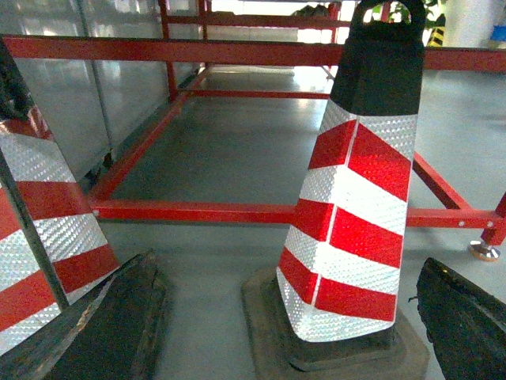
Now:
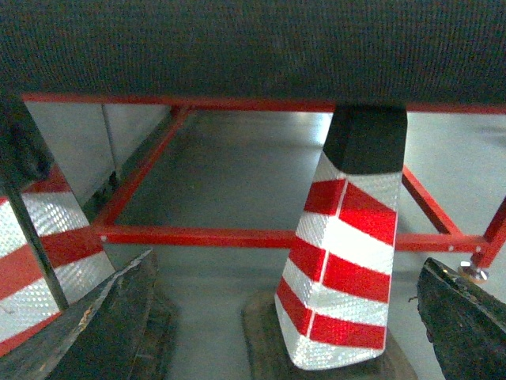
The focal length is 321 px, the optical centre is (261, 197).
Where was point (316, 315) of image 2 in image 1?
[322, 279]
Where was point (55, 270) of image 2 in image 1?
[36, 222]
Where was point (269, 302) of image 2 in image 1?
[271, 278]
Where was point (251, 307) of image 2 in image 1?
[252, 283]
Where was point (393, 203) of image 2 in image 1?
[407, 151]
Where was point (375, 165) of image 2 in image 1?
[389, 105]
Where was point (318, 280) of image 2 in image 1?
[324, 240]
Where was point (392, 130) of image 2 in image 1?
[408, 63]
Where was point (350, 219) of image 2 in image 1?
[360, 168]
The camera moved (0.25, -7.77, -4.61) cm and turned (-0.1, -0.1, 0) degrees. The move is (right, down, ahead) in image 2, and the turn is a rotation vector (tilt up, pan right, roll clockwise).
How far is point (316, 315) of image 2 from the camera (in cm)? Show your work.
In image 1: (322, 279)
Lens distortion: small
Without the rotation = (322, 279) rotated by (0.1, 0.1, 0) degrees = (323, 278)
Shift in y = 278 - 315 = -37 px
Pixels from centre = 278 - 197 = 81 px
Depth = (focal length * move down - pixels from centre * move ahead) / shift = (321 * (-7.77) - 81 * (-4.61)) / (-37) = (-2494.17 - (-373.41)) / (-37) = -2120.76 / (-37) = 57.3 cm
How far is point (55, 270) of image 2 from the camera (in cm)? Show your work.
In image 1: (36, 222)
Lens distortion: small
Without the rotation = (36, 222) rotated by (0.1, 0.1, 0) degrees = (37, 221)
Shift in y = 221 - 270 = -49 px
Pixels from centre = 221 - 197 = 24 px
Depth = (focal length * move down - pixels from centre * move ahead) / shift = (321 * (-7.77) - 24 * (-4.61)) / (-49) = (-2494.17 - (-110.64)) / (-49) = -2383.53 / (-49) = 48.6 cm
